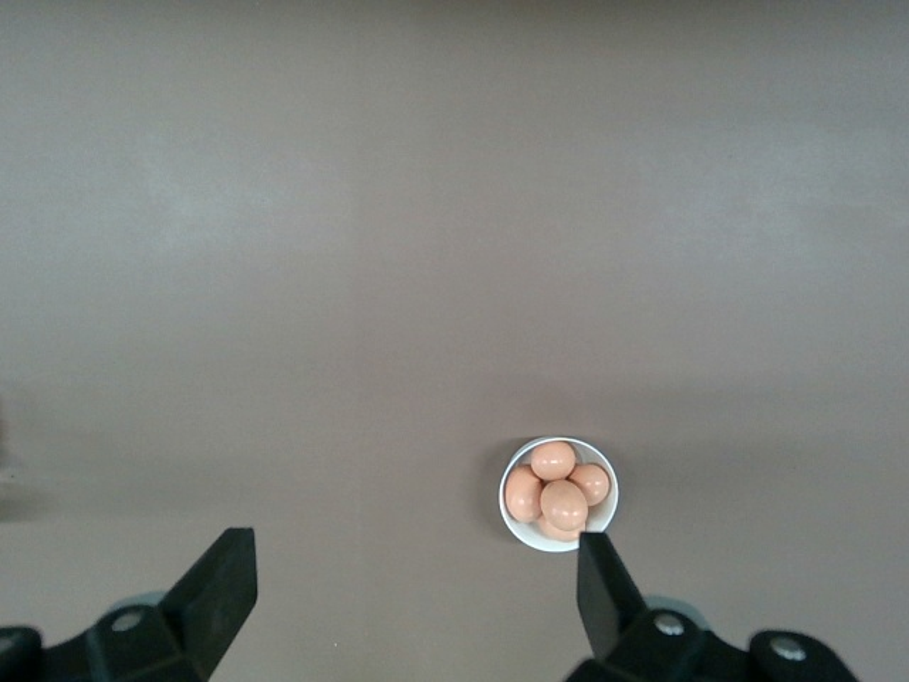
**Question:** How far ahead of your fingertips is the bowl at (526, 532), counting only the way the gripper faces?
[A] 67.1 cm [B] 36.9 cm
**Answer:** B

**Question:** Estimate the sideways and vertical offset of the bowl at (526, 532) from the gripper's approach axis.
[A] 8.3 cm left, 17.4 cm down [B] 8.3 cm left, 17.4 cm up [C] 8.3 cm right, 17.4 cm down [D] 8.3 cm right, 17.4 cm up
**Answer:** C

